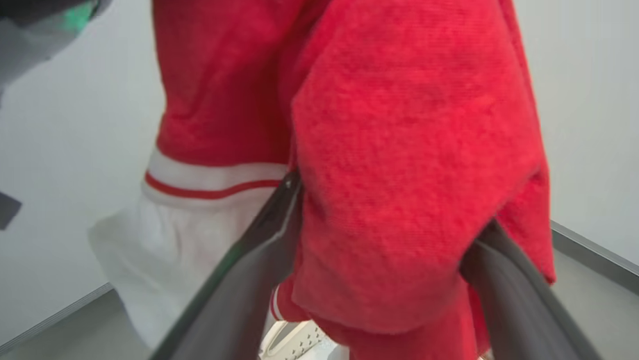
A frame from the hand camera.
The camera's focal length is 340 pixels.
> So which is further, the spot at pixel (556, 190) or the basket at pixel (293, 339)? Format: JSON
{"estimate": "spot at pixel (556, 190)"}
> I need the depth offset of the spot at pixel (626, 330) relative to the spot at pixel (258, 238), please. [cm] Format: JSON
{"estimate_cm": 42.7}
> Say the depth of the spot at pixel (123, 178). [cm] Format: JSON
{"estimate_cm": 50.5}
> what is distance of the spot at pixel (28, 185) to the camera
[cm] Format: JSON
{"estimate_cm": 43.7}
> what's the real distance the basket at pixel (293, 339) to the spot at pixel (550, 114)
[cm] Format: JSON
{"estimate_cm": 50.4}
> Depth of the spot at pixel (634, 205) from the viewer? [cm] Format: JSON
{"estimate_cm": 46.2}
